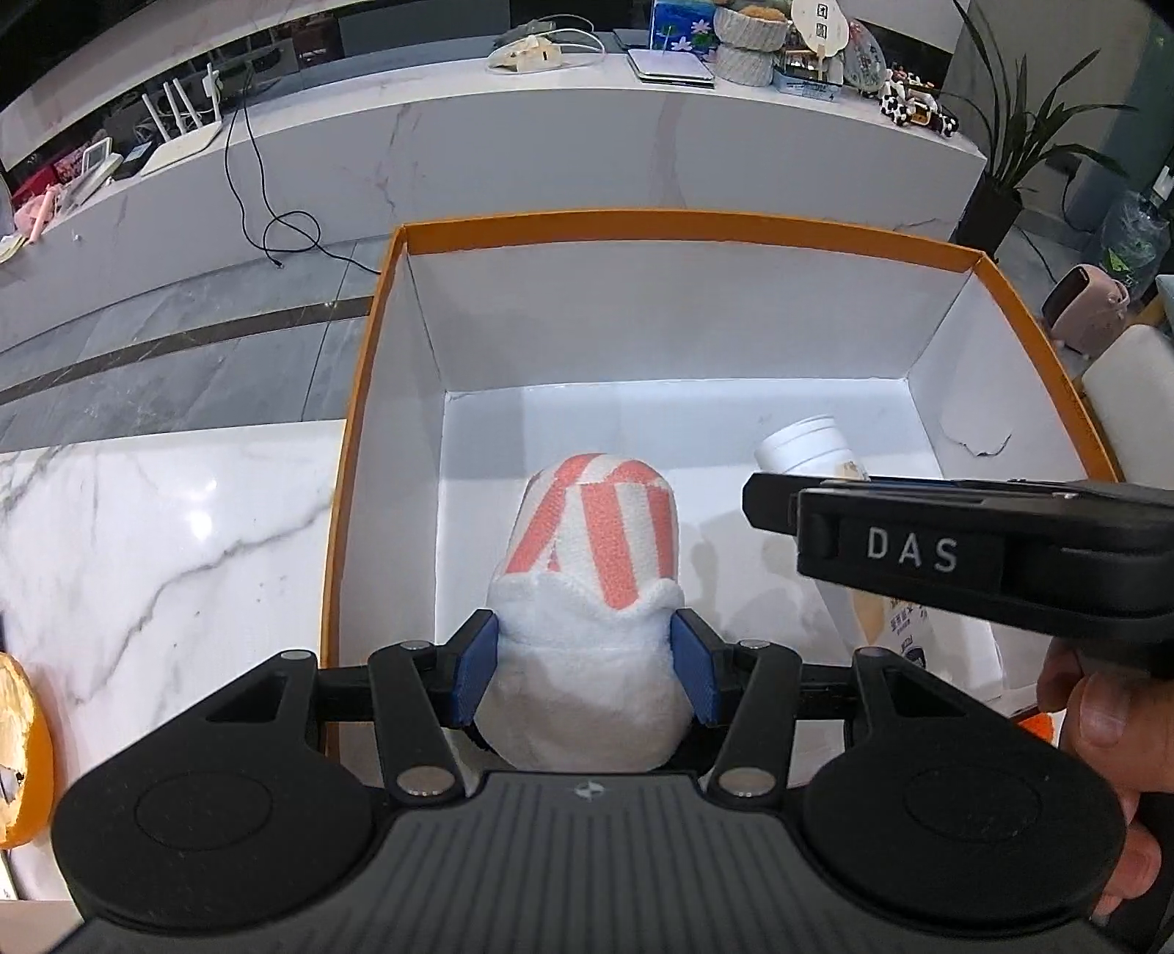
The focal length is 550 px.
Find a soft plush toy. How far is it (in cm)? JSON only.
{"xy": [591, 580], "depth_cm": 14.0}
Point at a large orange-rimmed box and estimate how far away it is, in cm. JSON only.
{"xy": [683, 224], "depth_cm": 21.1}
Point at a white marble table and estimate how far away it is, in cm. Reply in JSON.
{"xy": [155, 536], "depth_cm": 25.2}
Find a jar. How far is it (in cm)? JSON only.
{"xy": [804, 452], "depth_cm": 16.6}
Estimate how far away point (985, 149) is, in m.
0.94
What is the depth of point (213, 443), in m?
0.28
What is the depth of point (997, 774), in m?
0.05
